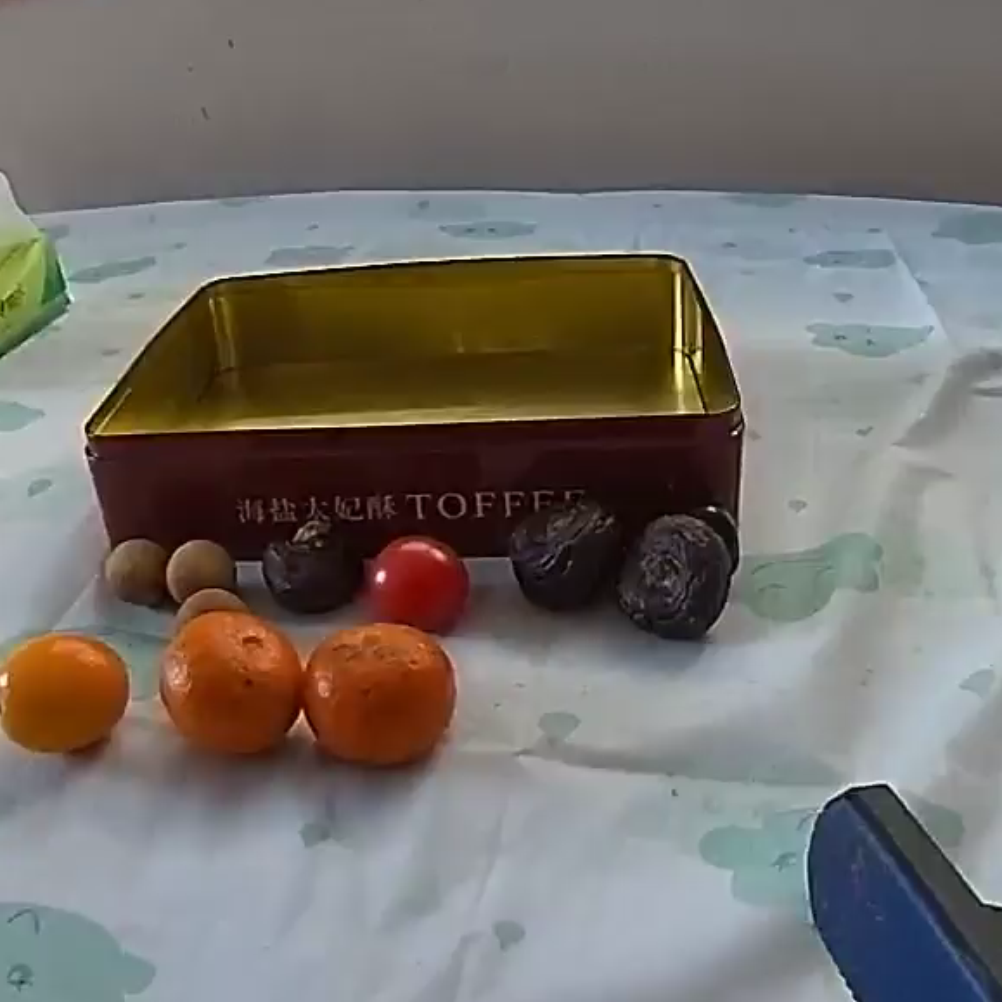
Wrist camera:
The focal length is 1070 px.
Suppose the image is mirrored so that its top and bottom trade places. Is the dark cherry-like fruit at <674, 575> then on the left or right side?
right
To crop this photo so the dark cherry-like fruit at <674, 575> stays in but the red fruit at <414, 575> is cut off, which side should I trim from, right or left?
left
